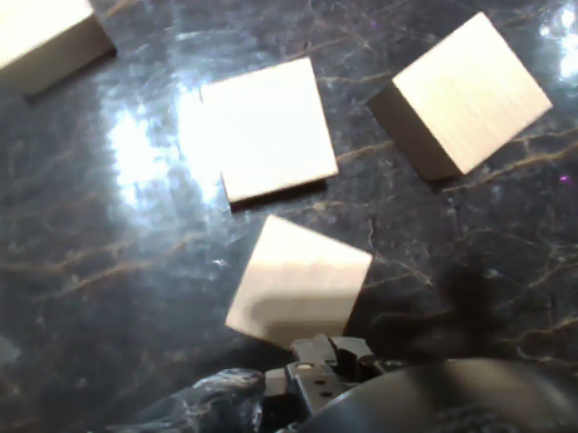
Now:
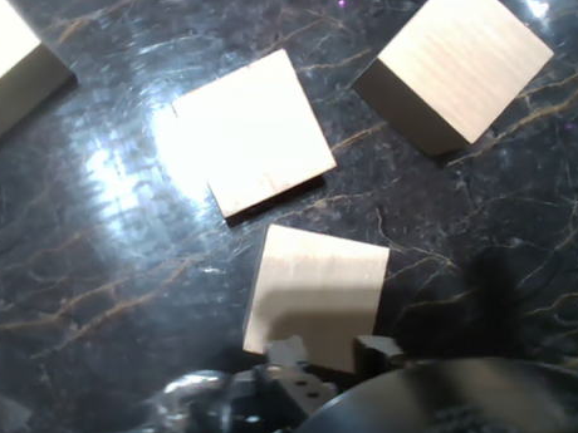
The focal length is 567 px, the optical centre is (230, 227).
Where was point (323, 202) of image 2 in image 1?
[322, 205]
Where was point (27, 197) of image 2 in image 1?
[52, 153]
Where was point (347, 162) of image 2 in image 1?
[350, 172]
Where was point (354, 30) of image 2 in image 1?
[378, 52]
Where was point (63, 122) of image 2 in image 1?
[98, 89]
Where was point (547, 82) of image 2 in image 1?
[546, 130]
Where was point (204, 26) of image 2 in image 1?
[241, 24]
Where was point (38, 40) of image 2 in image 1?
[90, 10]
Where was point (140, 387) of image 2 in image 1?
[127, 345]
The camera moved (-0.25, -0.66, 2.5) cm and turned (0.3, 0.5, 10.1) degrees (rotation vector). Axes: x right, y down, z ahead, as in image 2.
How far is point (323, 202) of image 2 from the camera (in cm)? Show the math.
Same point in image 1: (322, 205)
Lens distortion: small
With the camera's turn undone = (322, 205) rotated by (-0.3, -0.5, -10.1) degrees = (312, 193)
Disparity in x = 312 − 323 = -11 px
Pixels from centre = 312 − 230 = 82 px
Depth = (focal length × move right − pixels from centre × move ahead) ÷ disparity = (567 × (-0.25) − 82 × 2.5) ÷ (-11) = (-141.75 − 205) ÷ (-11) = -346.75 ÷ (-11) = 31.5 cm
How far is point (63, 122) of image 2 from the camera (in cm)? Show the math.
Same point in image 1: (98, 89)
Lens distortion: small
With the camera's turn undone = (98, 89) rotated by (-0.3, -0.5, -10.1) degrees = (71, 118)
Disparity in x = 71 − 63 = 8 px, too small to triangulate
Depth by eye ≈ 32.1 cm
